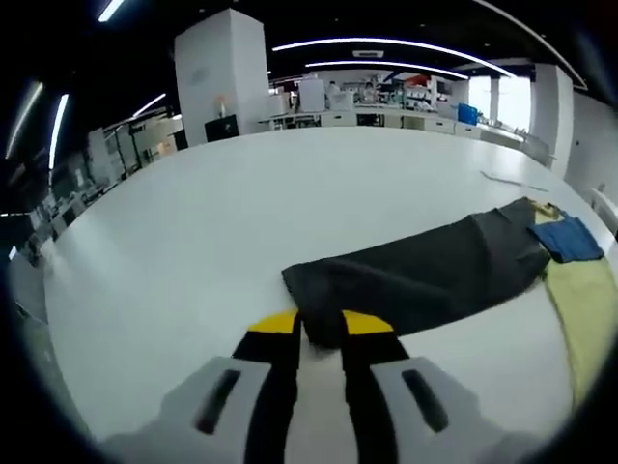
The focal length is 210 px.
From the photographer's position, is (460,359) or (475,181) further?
(475,181)

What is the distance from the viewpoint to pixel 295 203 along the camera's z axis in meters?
0.294

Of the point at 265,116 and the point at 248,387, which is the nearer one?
the point at 248,387

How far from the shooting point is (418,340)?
11.8cm

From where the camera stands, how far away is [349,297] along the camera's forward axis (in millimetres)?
151

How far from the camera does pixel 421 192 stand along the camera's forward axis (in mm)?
297

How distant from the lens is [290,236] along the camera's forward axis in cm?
23.3

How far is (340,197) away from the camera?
0.979 ft

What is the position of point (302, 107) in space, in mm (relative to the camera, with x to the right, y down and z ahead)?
(-169, -1368, 2049)

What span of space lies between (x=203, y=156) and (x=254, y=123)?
1930 millimetres

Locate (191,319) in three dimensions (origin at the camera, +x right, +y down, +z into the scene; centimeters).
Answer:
(-11.2, 8.2, 14.4)

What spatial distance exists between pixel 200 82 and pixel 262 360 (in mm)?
2922

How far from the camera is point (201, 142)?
2244 millimetres

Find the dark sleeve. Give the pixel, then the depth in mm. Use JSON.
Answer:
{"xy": [425, 275], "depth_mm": 166}

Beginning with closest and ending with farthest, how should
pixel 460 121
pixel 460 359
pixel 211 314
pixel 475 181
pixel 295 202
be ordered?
pixel 460 359 < pixel 211 314 < pixel 295 202 < pixel 475 181 < pixel 460 121

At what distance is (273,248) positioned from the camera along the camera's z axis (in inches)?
8.54

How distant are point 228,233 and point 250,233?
0.033 metres

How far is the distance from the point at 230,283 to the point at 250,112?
2.651m

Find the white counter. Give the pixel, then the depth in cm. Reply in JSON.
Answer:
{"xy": [193, 223], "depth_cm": 27.8}
